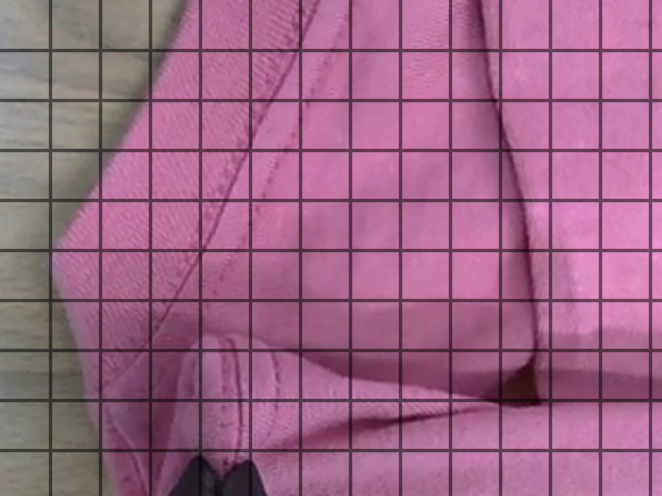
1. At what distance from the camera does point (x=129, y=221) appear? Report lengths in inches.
~6.4 inches
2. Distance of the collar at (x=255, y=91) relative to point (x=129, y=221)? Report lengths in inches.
~1.2 inches
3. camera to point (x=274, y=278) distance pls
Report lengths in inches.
~6.8 inches
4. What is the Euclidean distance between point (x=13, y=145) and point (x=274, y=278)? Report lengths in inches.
~2.0 inches
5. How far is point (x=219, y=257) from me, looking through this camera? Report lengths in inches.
~6.6 inches
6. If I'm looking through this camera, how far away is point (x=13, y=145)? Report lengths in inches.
~6.3 inches
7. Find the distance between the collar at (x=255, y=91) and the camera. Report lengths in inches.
~6.5 inches
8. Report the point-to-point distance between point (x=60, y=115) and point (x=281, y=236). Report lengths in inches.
~1.7 inches
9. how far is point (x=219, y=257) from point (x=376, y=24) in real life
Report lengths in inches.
~1.9 inches
